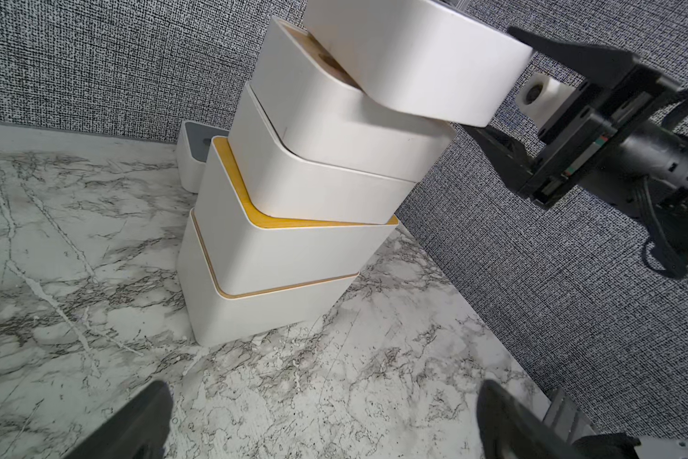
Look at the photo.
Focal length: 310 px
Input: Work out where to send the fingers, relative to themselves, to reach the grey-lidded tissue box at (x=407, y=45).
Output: right by 5.2 centimetres, then up by 9.1 centimetres, then forward by 13.8 centimetres
